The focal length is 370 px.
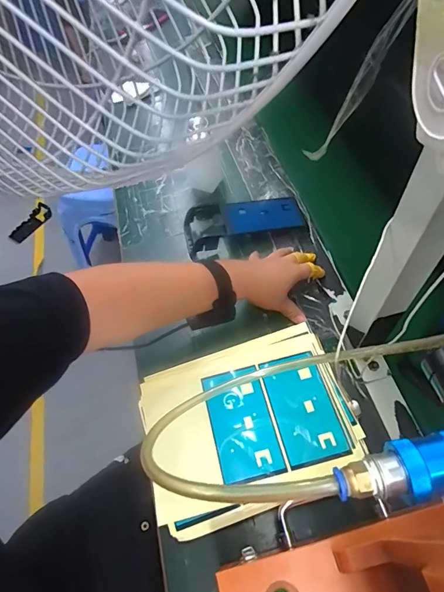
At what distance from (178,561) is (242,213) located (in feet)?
1.699

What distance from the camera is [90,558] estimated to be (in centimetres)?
49.3

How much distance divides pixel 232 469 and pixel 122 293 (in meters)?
0.231

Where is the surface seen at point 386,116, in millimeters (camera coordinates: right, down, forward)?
(224, -244, 510)

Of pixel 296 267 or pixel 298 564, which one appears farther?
pixel 296 267

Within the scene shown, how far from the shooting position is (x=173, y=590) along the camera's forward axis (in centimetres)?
41.5

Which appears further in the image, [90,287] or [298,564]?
[90,287]

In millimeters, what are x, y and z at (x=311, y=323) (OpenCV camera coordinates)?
(137, 42, 573)

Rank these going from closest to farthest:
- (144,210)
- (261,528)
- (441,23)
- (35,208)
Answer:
(441,23)
(261,528)
(144,210)
(35,208)

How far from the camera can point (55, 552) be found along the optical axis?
0.487 meters

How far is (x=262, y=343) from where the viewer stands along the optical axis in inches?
19.68

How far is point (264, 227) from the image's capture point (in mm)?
648

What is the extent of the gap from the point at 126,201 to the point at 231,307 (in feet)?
1.279

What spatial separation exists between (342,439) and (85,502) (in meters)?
0.378

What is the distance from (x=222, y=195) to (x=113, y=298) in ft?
1.279

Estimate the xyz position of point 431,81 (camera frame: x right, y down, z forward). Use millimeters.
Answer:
(116, -118, 206)

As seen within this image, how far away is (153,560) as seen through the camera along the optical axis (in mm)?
502

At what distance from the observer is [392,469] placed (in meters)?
0.172

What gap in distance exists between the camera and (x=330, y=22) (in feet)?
0.327

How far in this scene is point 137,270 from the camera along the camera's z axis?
1.384 feet

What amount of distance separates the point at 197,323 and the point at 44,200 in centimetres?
176.6

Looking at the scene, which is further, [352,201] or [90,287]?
[352,201]

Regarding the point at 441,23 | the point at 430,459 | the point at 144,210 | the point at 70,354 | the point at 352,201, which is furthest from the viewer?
the point at 144,210
